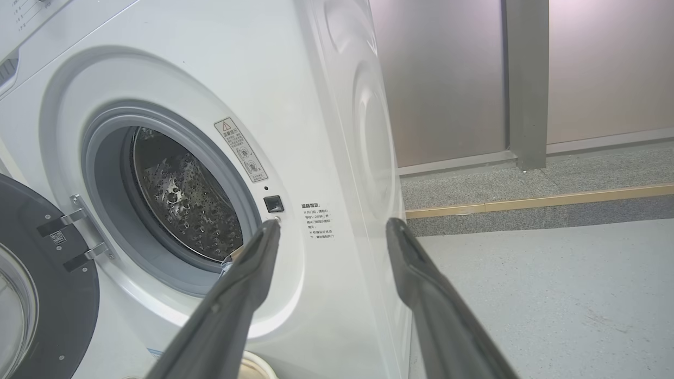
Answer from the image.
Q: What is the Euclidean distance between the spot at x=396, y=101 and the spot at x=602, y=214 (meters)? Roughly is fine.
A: 0.80 m
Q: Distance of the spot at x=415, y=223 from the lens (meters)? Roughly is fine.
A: 0.97 m
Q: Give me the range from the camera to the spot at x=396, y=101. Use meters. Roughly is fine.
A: 1.14 m
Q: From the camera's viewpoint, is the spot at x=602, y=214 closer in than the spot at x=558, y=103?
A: yes
